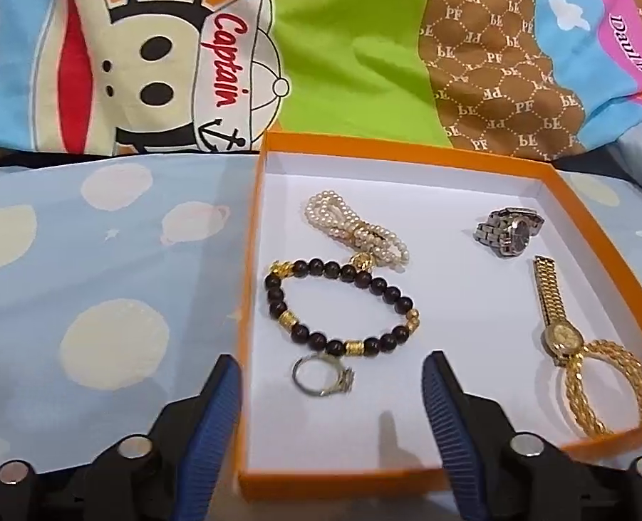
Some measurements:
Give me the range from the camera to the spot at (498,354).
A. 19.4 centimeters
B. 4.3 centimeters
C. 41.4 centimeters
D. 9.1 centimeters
A
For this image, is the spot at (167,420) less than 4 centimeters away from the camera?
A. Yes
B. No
B
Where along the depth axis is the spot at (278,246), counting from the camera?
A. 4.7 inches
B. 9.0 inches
B
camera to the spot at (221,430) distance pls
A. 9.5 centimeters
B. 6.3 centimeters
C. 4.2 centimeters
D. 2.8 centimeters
A
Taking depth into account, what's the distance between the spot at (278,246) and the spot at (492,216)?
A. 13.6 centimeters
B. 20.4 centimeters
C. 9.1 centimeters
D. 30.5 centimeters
A
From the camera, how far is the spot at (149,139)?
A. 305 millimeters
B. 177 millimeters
A
